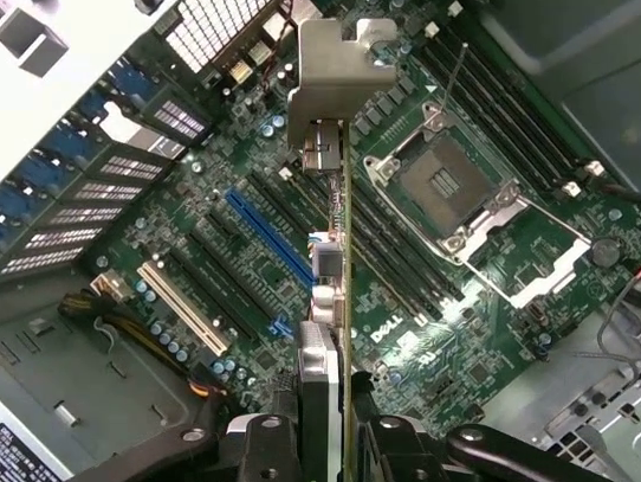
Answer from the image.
Please tell me whether the CPU socket @ [452, 185] or the gpu @ [337, 265] is farther from the camera. CPU socket
Please tell me whether the spot at [608, 272] or the silver bracket @ [328, 71] is farther from the camera. spot at [608, 272]
Please tell me whether the spot at [153, 399] or the spot at [431, 329] is farther from the camera. spot at [431, 329]
Please tell me whether the spot at [240, 252] or the spot at [580, 244] is farther from the camera. spot at [240, 252]
